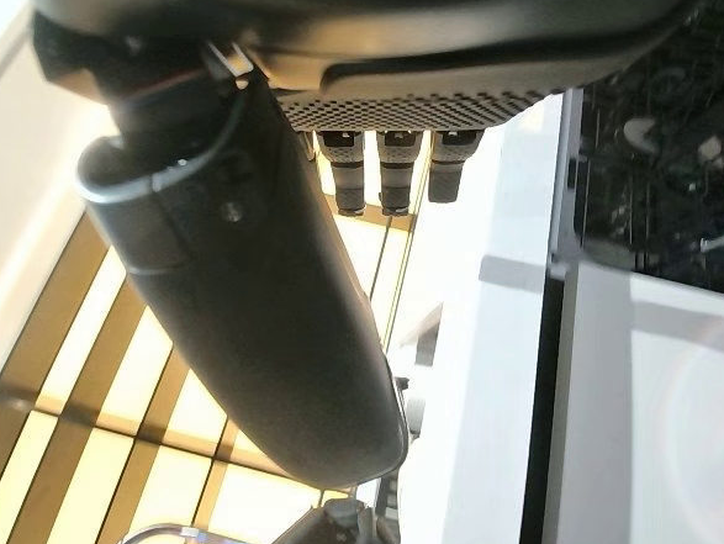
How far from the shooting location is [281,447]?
7.9cm

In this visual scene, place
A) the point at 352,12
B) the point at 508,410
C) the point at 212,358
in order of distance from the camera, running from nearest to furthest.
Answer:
the point at 352,12 → the point at 212,358 → the point at 508,410

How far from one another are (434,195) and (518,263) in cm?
11.9

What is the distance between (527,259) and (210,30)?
23.0 centimetres

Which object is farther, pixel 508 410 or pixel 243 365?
pixel 508 410

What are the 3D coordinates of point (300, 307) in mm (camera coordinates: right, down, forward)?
(-10, 6, 61)

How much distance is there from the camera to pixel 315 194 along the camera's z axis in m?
0.061

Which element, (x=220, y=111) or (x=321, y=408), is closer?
(x=220, y=111)

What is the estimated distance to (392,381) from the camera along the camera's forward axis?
0.096 meters

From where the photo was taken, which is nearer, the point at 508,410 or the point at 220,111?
the point at 220,111

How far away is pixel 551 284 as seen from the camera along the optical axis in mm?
232

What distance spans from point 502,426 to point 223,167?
0.660ft

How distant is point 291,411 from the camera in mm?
72

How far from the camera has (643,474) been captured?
0.194 metres

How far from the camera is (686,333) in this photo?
23.1 cm

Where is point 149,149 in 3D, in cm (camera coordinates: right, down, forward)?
(-2.6, -1.5, 4.7)

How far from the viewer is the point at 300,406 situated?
0.072m

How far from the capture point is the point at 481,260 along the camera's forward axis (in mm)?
245

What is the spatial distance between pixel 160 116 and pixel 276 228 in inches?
0.76

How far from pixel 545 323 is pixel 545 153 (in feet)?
0.416

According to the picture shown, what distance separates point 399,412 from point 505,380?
13.6cm

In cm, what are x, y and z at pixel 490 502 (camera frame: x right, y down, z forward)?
(6.5, 11.6, 18.4)

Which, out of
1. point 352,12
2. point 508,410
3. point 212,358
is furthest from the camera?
point 508,410
